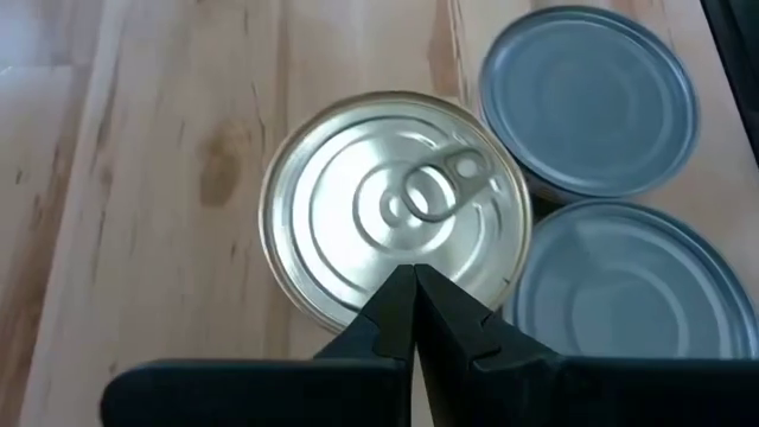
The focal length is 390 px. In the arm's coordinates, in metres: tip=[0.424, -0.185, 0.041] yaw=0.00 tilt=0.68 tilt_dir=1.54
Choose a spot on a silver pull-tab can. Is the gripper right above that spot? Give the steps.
Silver pull-tab can: pixel (397, 203)
Going straight down, the gripper lands at: (405, 301)
Gap right in the picture ≈ -0.005 m
Gap up in the picture ≈ 0.025 m
Picture right, in the arm's axes = (cos(yaw), sin(yaw)) = (cos(0.00), sin(0.00)) = (1.000, 0.000)
Picture up, in the arm's axes = (-sin(yaw), cos(yaw)) = (0.000, 1.000)
Move = gap right × picture right + gap up × picture up = -0.005 × (1.000, 0.000) + 0.025 × (0.000, 1.000) = (-0.005, 0.025) m
Target = tip + move = (0.424, -0.185) + (-0.005, 0.025) = (0.419, -0.160) m
Distance to move = √((-0.005)² + 0.025²) = 0.025 m
Lined up (within 0.02 m)? 0.025 ≥ 0.02, so no
